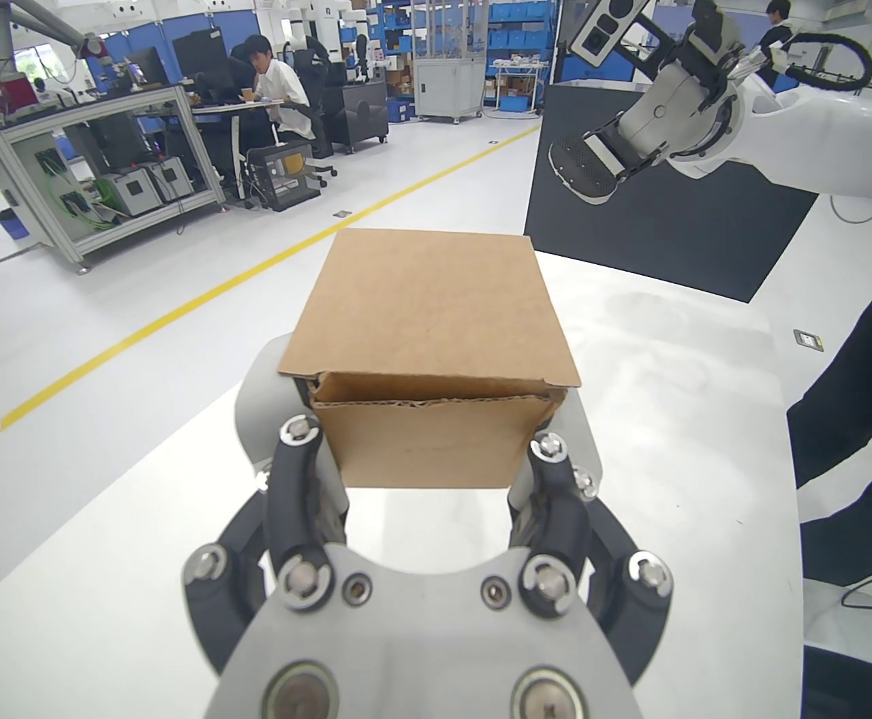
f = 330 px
Looking through the camera, the dark partition panel at (654, 225) is about 93.9 centimetres away.
The span of the carton at (428, 342) from edge to edge is 8.5 centimetres.
The distance of the dark partition panel at (654, 225) from the carton at (428, 342) is about 115.7 centimetres.
